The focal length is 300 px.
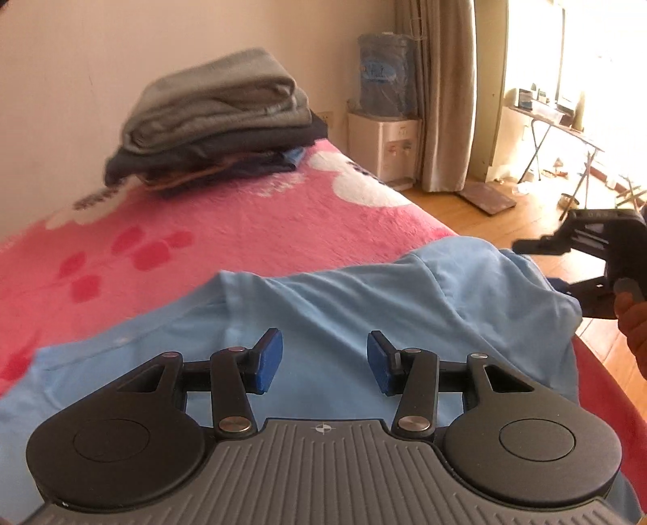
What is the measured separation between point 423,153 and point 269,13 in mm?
955

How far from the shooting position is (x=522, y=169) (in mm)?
1529

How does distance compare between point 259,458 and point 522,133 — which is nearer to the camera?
point 259,458

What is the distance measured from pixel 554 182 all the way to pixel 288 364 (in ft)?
7.179

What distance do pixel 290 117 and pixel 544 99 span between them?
1.637 metres

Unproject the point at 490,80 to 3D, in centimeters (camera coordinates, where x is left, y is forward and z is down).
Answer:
(-81.1, 111.3, -90.7)

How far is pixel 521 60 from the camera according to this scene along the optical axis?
106.5 cm

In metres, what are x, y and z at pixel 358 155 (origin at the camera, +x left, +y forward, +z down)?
(-0.165, 1.418, -0.542)

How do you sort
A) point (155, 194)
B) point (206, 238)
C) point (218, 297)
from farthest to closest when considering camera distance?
point (155, 194) > point (206, 238) > point (218, 297)

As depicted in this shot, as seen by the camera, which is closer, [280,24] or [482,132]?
[280,24]

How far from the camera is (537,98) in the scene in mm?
1113

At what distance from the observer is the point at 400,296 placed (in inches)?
8.05

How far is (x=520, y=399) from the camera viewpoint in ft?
0.201

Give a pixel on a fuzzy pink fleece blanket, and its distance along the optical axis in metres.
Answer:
(263, 226), 0.307 metres

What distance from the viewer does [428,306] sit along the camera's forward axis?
196 millimetres

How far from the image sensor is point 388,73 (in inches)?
42.37

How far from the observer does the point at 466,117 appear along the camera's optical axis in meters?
1.111

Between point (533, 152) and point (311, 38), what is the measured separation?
1.458m
